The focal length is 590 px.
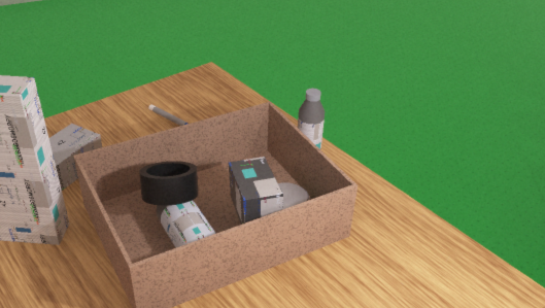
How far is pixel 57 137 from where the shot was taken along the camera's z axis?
3.867 feet

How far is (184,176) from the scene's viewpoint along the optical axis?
3.265ft

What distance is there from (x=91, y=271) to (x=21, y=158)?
22.1cm

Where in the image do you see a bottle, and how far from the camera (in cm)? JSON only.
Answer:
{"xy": [312, 116], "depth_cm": 119.5}

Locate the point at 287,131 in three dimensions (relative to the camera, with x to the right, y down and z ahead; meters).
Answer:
(0.030, -0.044, 1.159)

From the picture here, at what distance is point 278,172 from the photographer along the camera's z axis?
1.21 metres

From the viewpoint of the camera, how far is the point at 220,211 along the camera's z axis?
1109 mm

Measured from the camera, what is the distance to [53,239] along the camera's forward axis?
3.347 feet

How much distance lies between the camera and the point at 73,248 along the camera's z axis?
1.02 meters

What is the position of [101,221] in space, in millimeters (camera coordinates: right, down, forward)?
(-280, 112, 961)

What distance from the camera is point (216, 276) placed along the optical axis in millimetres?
944

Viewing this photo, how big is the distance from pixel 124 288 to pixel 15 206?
0.760ft

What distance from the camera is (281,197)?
0.97 m

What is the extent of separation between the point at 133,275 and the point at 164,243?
0.19 meters
